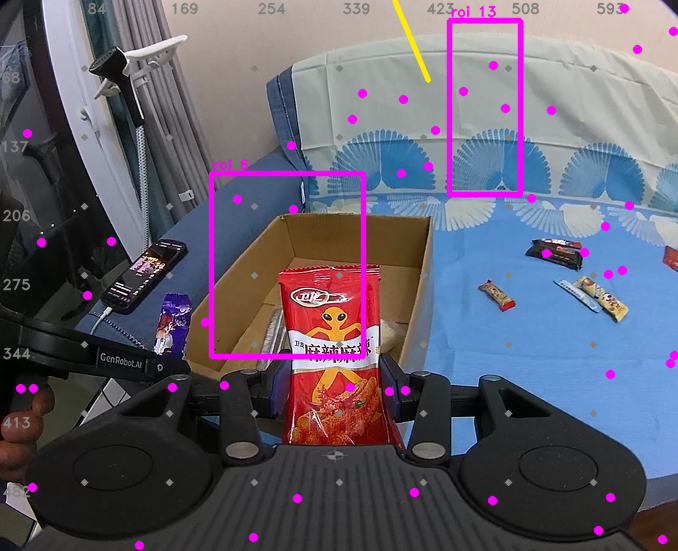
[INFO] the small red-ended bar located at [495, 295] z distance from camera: 475 millimeters
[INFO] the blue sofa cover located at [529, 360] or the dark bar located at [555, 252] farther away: The dark bar
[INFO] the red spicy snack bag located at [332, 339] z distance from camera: 141 millimeters
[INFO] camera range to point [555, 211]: 612 millimeters
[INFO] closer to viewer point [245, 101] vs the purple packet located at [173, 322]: The purple packet located at [173, 322]
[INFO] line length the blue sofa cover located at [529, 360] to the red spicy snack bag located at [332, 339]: 371 millimeters
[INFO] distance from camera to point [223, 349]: 445 millimeters
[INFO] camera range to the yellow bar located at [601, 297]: 402 millimeters
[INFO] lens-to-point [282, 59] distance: 781 millimeters
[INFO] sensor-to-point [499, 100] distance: 567 millimeters
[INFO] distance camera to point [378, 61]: 612 millimeters
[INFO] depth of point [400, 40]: 582 millimeters
